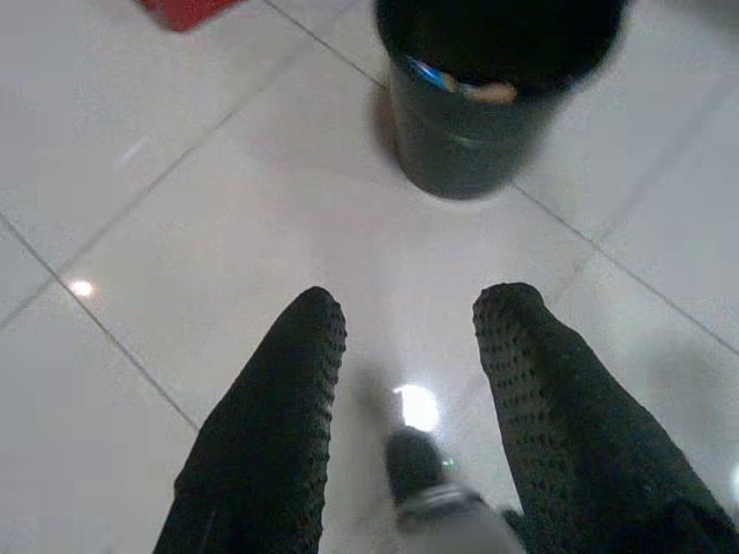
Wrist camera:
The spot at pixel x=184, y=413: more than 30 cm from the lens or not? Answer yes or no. Yes
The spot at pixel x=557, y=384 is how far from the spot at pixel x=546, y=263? Approx. 64.2 cm
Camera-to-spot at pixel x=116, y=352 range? Approx. 64.9 cm
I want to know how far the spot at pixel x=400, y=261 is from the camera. Approx. 67.5 cm
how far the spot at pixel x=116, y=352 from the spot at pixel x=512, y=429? Approx. 68.7 cm
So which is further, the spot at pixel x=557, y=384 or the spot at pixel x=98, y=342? The spot at pixel x=98, y=342
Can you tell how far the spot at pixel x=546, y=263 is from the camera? Approx. 66.7 cm
